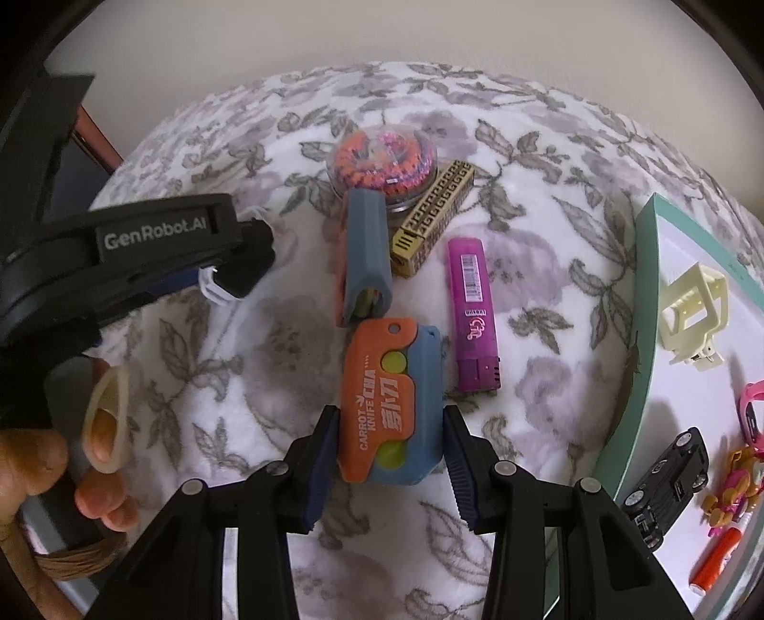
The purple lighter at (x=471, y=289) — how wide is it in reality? 20mm wide.
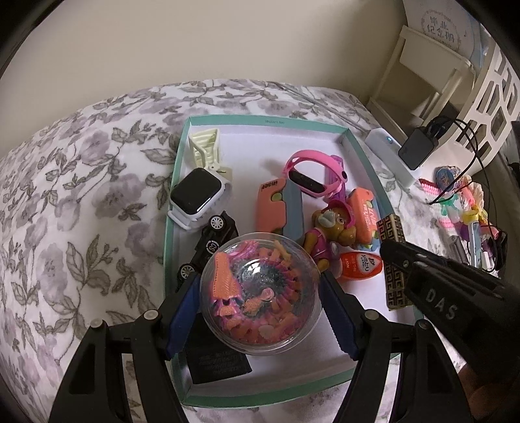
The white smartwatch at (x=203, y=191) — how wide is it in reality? 51mm wide.
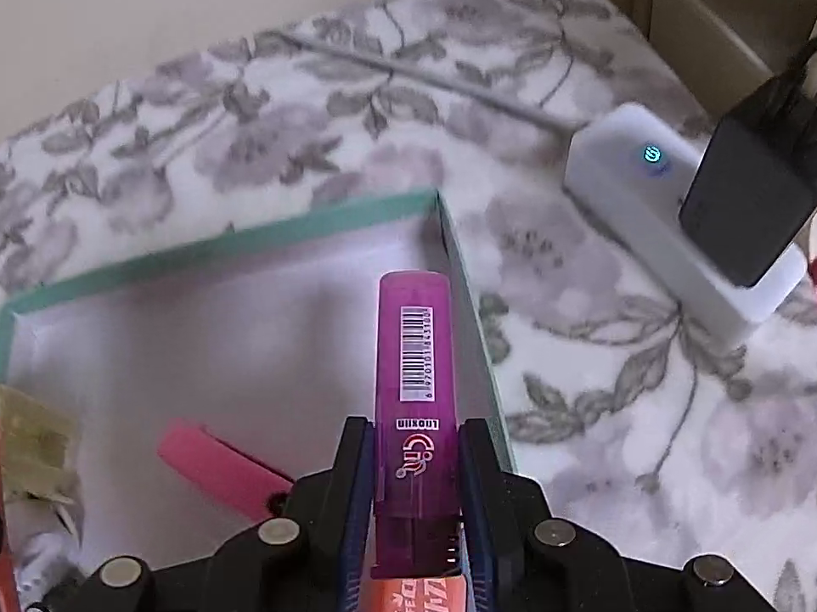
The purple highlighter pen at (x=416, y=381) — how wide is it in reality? 19mm wide.
